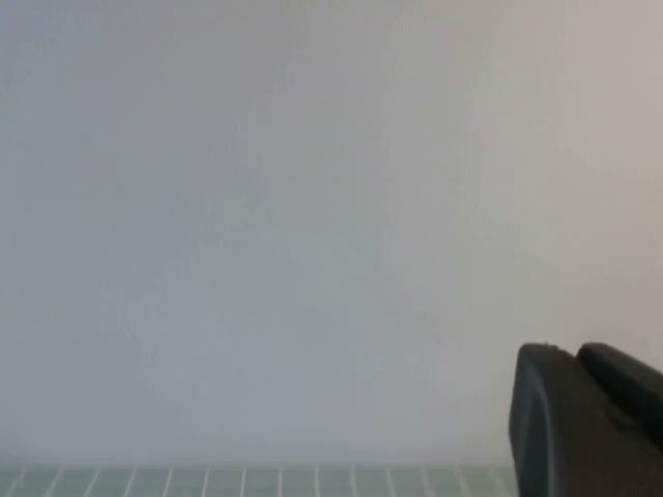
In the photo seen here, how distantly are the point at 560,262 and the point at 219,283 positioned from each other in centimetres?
37.0

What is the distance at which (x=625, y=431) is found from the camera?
0.08m

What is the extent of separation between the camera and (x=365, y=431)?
0.73m

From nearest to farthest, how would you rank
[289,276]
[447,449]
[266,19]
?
[266,19] → [289,276] → [447,449]

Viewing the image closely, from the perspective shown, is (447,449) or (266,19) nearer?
(266,19)

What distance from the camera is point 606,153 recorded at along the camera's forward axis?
65.3cm

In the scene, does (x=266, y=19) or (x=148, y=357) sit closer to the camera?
(x=266, y=19)

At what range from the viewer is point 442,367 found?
71.2 cm

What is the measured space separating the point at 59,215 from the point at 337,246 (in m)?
0.28

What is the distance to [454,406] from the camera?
730mm

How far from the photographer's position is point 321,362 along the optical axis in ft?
2.30

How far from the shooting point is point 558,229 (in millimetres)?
672

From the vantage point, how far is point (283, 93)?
24.13 inches

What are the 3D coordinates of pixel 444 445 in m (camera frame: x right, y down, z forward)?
(0.139, 0.225, 0.748)

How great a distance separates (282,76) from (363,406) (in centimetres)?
37.6

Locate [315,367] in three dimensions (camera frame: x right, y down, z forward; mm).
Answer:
(-14, 124, 702)

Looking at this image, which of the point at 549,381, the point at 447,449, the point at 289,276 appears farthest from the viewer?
the point at 447,449

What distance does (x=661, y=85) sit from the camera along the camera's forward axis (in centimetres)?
63.6

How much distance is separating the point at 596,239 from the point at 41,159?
1.890 ft

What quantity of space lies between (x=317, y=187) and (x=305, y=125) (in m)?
0.06

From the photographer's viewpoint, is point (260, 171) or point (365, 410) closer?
point (260, 171)

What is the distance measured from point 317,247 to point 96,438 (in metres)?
0.33

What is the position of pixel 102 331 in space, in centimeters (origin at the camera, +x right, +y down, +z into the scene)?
(-24.1, 8.0, 67.2)
